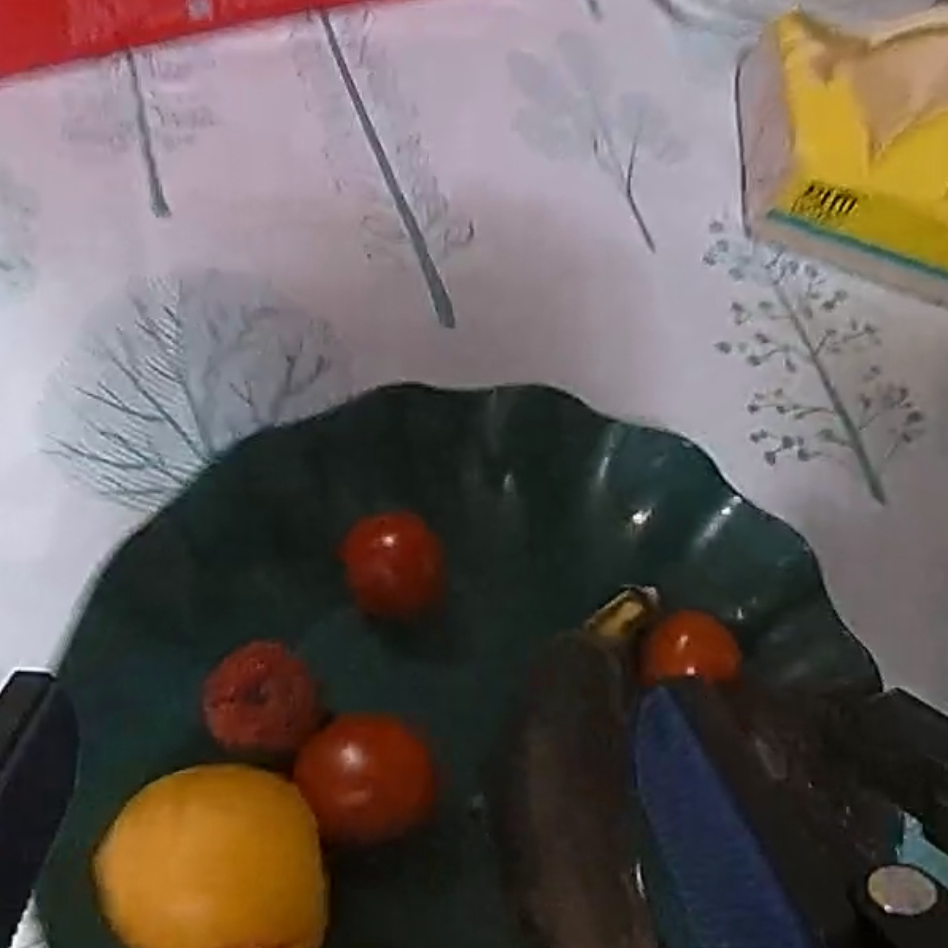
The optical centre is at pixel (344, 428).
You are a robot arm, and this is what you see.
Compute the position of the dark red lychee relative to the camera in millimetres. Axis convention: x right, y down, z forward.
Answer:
-21, 64, 237
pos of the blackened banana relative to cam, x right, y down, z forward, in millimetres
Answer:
59, 108, 213
